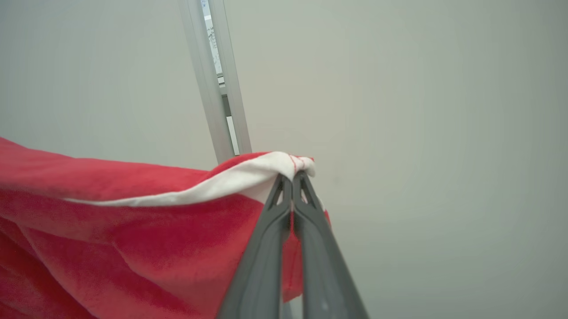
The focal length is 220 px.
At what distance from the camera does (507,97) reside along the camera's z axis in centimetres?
36.1

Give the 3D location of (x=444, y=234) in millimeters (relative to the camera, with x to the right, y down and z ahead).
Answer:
(335, 157, 445)

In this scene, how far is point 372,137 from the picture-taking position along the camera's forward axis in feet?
1.37

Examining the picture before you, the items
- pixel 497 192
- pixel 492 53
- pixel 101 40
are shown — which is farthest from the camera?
pixel 101 40

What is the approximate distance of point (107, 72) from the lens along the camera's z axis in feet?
1.59

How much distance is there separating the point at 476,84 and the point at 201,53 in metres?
0.52

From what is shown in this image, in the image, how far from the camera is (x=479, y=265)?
452 mm

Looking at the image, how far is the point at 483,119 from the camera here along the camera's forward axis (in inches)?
14.85

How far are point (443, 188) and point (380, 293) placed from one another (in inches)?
11.42

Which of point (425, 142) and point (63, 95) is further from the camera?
point (63, 95)

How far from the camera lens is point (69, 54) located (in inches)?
19.29

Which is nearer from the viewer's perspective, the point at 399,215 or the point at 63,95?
the point at 399,215

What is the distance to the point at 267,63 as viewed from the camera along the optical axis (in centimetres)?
41.9

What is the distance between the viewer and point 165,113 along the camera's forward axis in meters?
0.48

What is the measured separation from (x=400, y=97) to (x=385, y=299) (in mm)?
465

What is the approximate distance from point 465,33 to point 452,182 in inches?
10.45

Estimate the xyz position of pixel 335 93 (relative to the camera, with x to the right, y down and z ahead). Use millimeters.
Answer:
(98, -122, 410)

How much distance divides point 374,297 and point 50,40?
3.199ft

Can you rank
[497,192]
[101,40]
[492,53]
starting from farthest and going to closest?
[101,40] > [497,192] > [492,53]

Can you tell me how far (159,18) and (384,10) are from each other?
1.405ft

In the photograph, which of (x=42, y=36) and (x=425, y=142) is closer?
(x=425, y=142)

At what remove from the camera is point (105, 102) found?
50.4 cm

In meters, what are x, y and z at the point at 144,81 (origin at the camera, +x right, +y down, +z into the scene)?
(-0.304, -0.170, 0.473)
